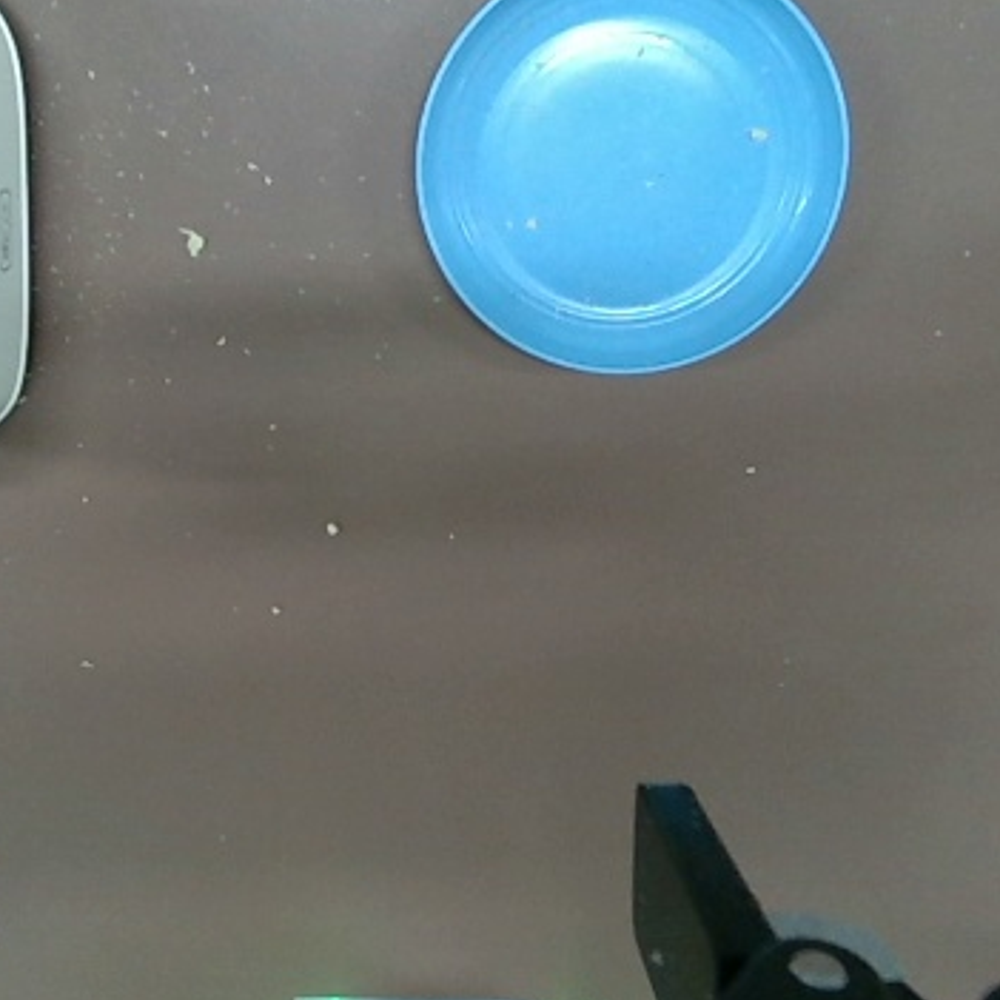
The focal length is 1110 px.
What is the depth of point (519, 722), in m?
0.624
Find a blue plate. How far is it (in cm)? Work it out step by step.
Pixel: (636, 121)
Edges: (420, 156), (847, 156)
Apparent size = 847 - 420 = 427 px
Actual size ~ 19.7 cm
Distance from the camera = focal length * actual size / apparent size = 1110 * 19.7 / 427 = 51.2 cm
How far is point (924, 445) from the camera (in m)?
0.569
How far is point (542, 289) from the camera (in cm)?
54.3
